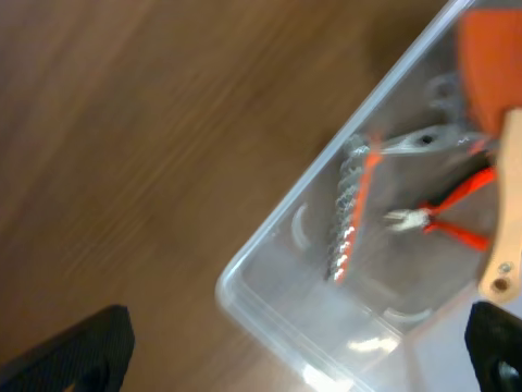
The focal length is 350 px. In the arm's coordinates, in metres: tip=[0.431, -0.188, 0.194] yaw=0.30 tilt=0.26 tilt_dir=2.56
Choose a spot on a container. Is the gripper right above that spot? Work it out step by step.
Container: at (364, 333)
Spot straight below the gripper: (342, 177)
Gap right in the picture ≈ 0.026 m
Gap up in the picture ≈ -0.146 m
Picture right, in the arm's axes = (cos(yaw), sin(yaw)) = (cos(0.30), sin(0.30)) = (0.955, 0.296)
Picture up, in the arm's axes = (-sin(yaw), cos(yaw)) = (-0.296, 0.955)
Move = gap right × picture right + gap up × picture up = 0.026 × (0.955, 0.296) + (-0.146) × (-0.296, 0.955) = (0.068, -0.132) m
Target = tip + move = (0.431, -0.188) + (0.068, -0.132) = (0.499, -0.320) m
Length of the move = √(0.068² + (-0.132)²) = 0.148 m
Lined up (within 0.02 m)? 0.148 ≥ 0.02, so no
